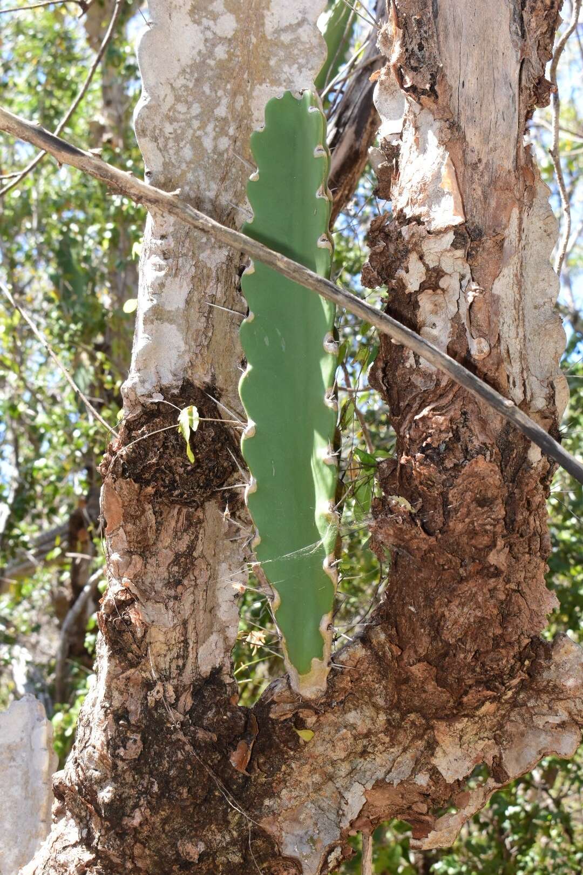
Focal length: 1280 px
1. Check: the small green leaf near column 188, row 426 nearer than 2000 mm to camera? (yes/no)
yes
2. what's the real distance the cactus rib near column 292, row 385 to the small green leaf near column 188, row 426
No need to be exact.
91 mm
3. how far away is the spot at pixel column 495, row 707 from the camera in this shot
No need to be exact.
1043 mm
